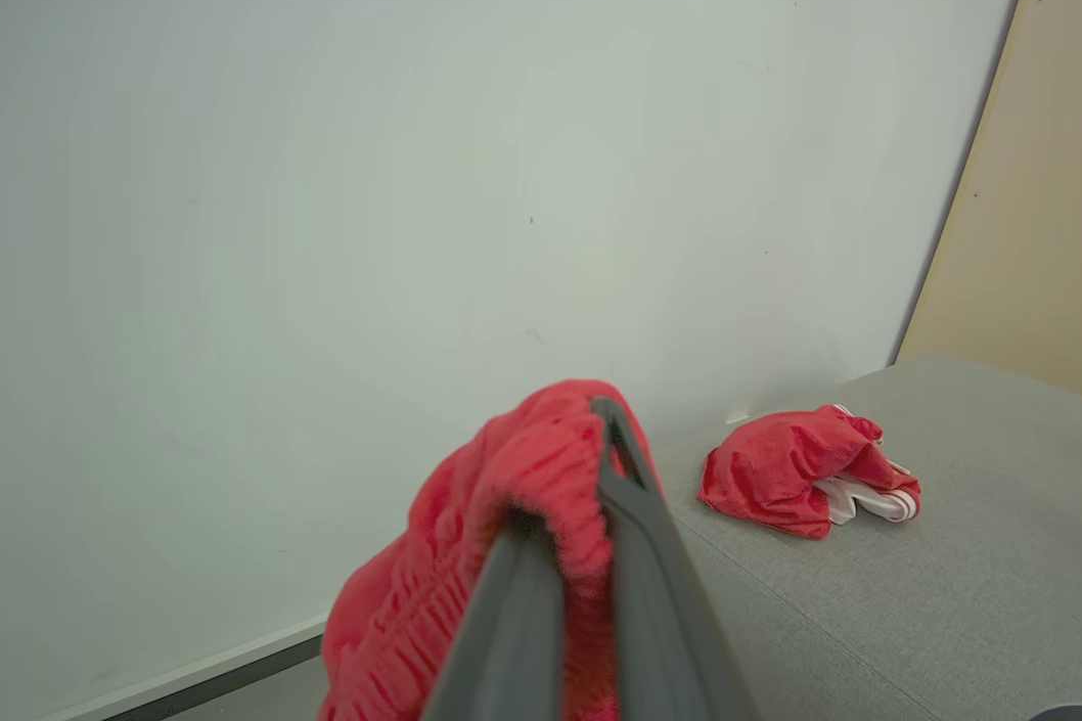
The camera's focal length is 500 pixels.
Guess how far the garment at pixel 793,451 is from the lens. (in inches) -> 20.0
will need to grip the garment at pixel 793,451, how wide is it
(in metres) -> 0.129
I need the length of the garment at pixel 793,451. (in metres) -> 0.191
